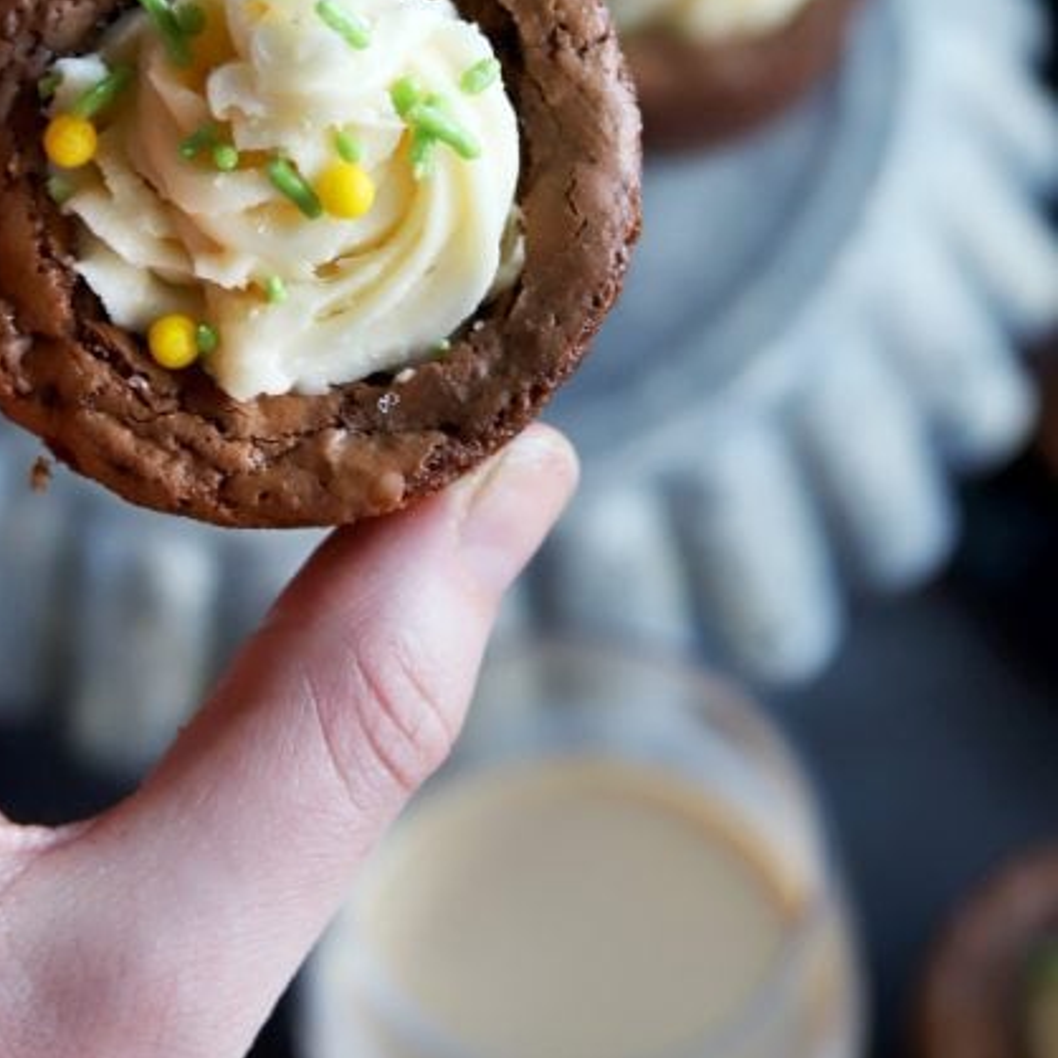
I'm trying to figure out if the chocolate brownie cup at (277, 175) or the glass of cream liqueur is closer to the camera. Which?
The chocolate brownie cup
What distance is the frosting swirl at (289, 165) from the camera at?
37.2 cm
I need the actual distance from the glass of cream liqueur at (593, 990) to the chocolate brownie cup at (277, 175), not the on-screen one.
20.1 cm
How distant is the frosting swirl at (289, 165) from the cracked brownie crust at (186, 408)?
2.6 cm
